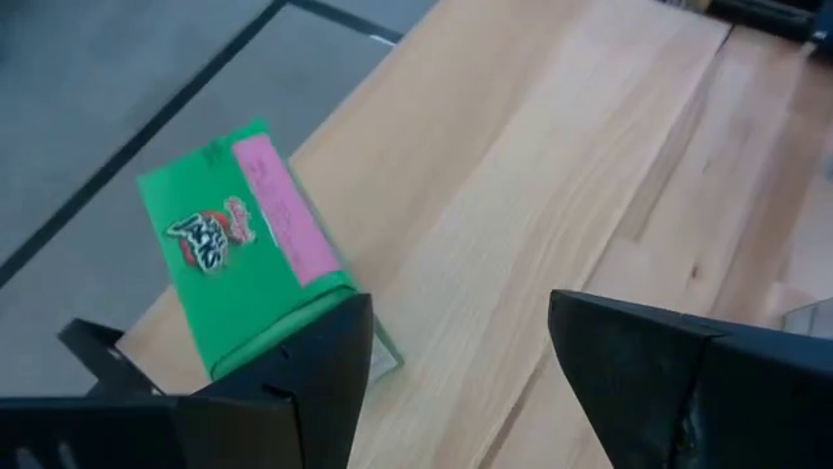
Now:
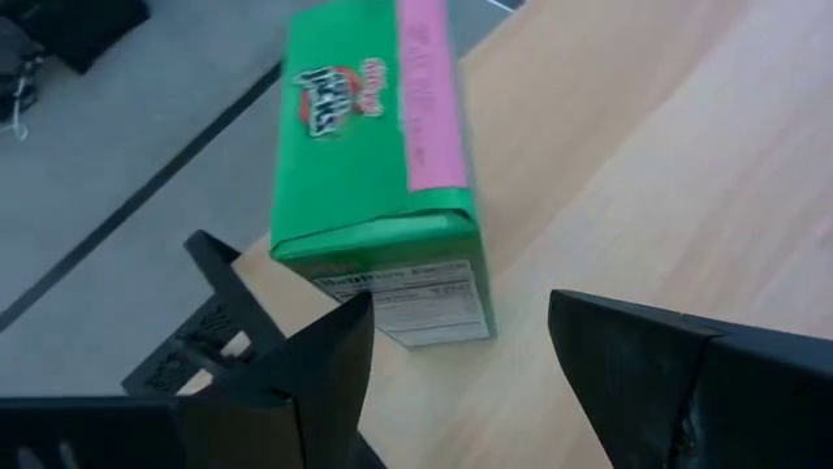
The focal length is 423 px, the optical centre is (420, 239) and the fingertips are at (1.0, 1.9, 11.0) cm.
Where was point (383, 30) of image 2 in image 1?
[229, 172]
